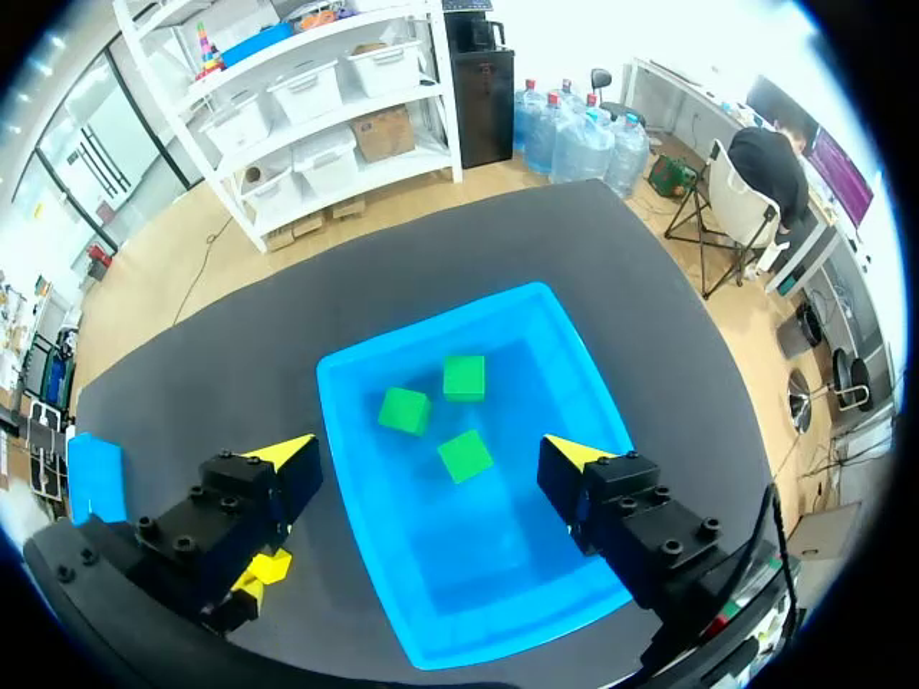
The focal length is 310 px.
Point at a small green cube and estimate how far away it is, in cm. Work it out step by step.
Location: (467, 458)
Opposite edges: (447, 466), (485, 445)
Span in the image = sqrt((485 - 447)**2 + (466 - 445)**2) = 43 px
True span ~ 2.9 cm
Depth = focal length * true span / span in the image = 310 * 2.9 / 43 = 20.9 cm
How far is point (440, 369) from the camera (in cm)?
25.1
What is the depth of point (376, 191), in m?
1.485
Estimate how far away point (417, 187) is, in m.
1.465
